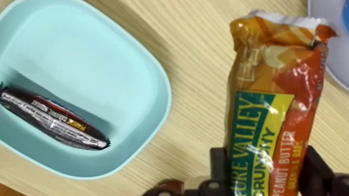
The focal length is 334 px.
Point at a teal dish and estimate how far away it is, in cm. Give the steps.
Pixel: (78, 58)
Endpoints: (20, 155), (114, 21)
Apparent size = √((114 - 20)² + (155 - 21)²) = 164 px
True size ≈ 18.1 cm
Distance from the camera = focal length · true size / apparent size = 334 · 18.1 / 164 = 36.9 cm
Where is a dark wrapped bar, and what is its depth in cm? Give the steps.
Pixel: (51, 120)
Endpoints: (43, 132), (59, 105)
Apparent size = √((59 - 43)² + (132 - 105)²) = 31 px
True size ≈ 3.3 cm
Distance from the camera = focal length · true size / apparent size = 334 · 3.3 / 31 = 35.6 cm
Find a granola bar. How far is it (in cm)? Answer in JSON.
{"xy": [271, 109], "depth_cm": 13.7}
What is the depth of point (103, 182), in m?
0.438
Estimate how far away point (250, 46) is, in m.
0.133
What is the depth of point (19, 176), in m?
0.420
